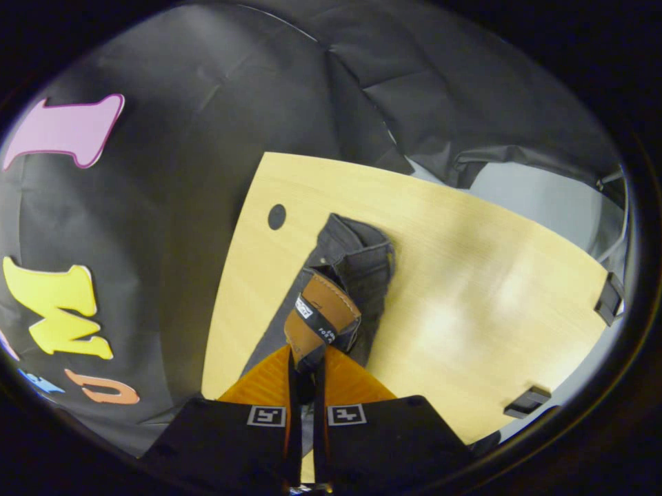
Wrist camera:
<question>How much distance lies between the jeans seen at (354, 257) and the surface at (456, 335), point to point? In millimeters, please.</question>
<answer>175 mm</answer>
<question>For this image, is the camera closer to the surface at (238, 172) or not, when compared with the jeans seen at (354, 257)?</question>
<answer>No</answer>
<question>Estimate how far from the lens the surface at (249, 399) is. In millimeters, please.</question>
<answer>67 mm</answer>
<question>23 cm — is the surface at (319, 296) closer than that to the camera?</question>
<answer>Yes</answer>
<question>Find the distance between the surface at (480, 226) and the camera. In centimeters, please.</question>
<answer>22.0 cm</answer>
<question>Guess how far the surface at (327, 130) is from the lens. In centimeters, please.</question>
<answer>51.7 cm</answer>
